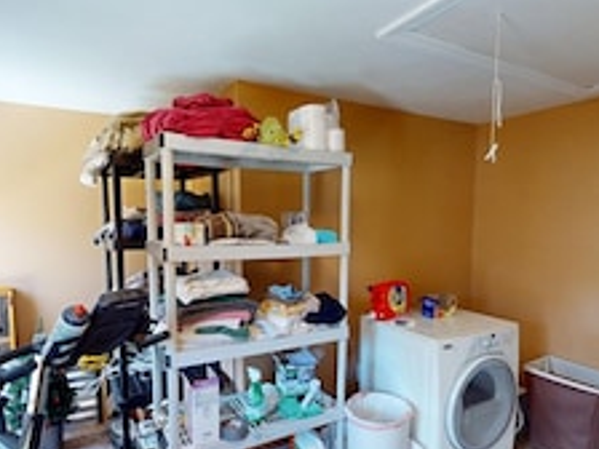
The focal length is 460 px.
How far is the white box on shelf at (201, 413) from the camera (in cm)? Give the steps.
Endpoints: (206, 370), (209, 444)
True size ~ 31.4 cm
Size in pixels = sqrt((209 - 206)**2 + (444 - 370)**2) = 74 px
Distance from the camera = focal length * true size / size in pixels = 460 * 31.4 / 74 = 195.2 cm
